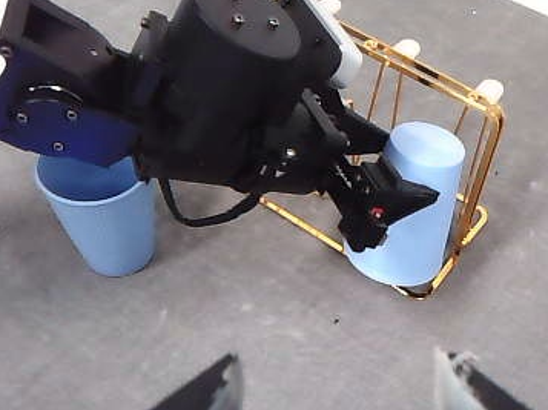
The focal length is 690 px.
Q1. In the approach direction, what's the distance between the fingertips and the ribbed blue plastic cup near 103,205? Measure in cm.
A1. About 34.5cm.

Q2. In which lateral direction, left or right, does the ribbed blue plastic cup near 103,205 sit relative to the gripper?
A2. Left.

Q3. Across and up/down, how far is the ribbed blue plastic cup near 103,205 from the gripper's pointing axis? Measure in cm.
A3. 17.3cm left and 8.2cm down.

